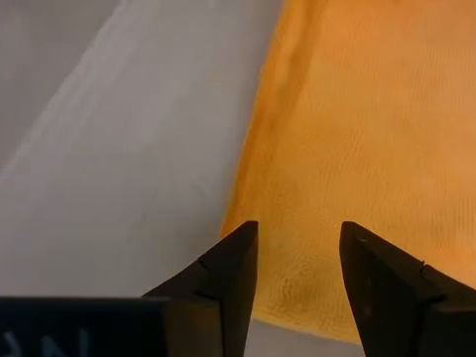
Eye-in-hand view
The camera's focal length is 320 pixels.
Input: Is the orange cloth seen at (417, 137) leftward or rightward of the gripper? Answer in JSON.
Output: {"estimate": "right"}
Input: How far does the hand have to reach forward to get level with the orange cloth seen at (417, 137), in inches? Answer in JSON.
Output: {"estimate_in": 2}
